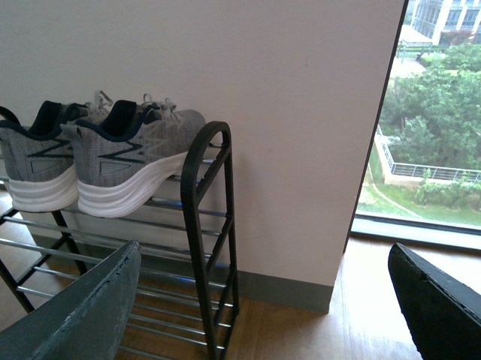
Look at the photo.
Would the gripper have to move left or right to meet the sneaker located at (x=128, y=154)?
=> left
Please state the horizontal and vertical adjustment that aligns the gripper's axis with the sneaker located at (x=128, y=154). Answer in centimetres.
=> 14.4 centimeters left and 7.9 centimeters down
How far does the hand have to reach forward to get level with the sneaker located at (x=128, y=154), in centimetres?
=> 25.1 centimeters
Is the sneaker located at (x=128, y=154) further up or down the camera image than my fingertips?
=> up
